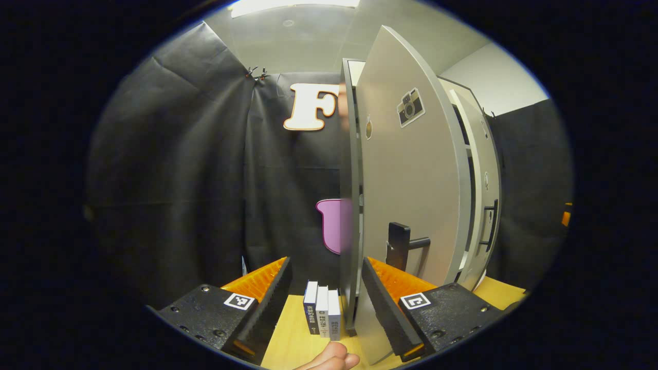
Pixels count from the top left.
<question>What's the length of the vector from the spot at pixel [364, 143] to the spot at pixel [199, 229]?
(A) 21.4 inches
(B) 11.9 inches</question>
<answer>(A)</answer>
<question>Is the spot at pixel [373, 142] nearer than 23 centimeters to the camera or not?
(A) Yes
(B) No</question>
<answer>(B)</answer>
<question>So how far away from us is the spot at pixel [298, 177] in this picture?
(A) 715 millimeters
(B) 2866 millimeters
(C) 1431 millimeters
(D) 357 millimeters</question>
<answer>(A)</answer>
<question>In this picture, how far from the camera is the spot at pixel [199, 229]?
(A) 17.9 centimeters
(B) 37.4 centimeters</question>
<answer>(B)</answer>
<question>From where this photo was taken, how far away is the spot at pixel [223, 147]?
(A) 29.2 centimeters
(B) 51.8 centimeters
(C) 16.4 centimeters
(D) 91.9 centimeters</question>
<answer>(B)</answer>
